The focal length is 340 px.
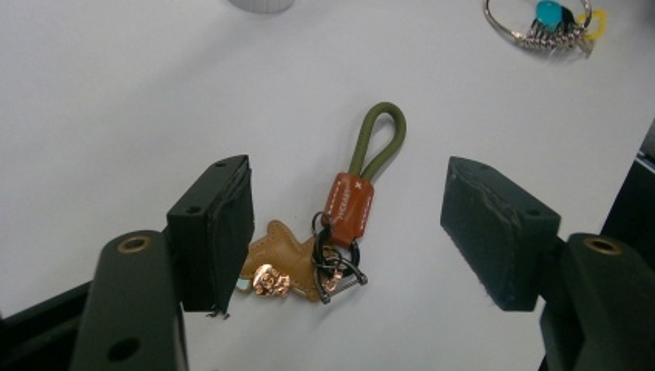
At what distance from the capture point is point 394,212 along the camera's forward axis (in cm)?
20.5

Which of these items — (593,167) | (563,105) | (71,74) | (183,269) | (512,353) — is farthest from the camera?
(563,105)

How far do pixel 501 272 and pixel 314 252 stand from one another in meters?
0.108

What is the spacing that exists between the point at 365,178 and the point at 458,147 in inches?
3.14

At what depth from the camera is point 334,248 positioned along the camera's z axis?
18.4 centimetres

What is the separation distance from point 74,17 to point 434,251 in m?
0.284

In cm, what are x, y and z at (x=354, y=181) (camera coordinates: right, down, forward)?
(1.5, -0.2, 19.2)

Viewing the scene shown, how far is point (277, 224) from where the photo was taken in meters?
0.185

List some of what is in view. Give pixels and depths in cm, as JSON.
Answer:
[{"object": "olive-loop keychain", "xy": [340, 224], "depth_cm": 18.3}]

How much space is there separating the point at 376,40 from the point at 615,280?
0.813 ft

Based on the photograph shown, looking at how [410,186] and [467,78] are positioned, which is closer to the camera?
[410,186]

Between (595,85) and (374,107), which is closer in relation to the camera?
(374,107)

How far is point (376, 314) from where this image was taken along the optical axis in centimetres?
17.7

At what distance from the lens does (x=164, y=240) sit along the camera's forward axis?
74mm

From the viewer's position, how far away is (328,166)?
211mm

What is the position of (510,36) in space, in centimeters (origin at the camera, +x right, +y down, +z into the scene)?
(16.6, -13.5, 30.2)

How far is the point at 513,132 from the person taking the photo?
0.252 meters

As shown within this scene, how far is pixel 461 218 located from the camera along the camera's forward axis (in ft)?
0.325
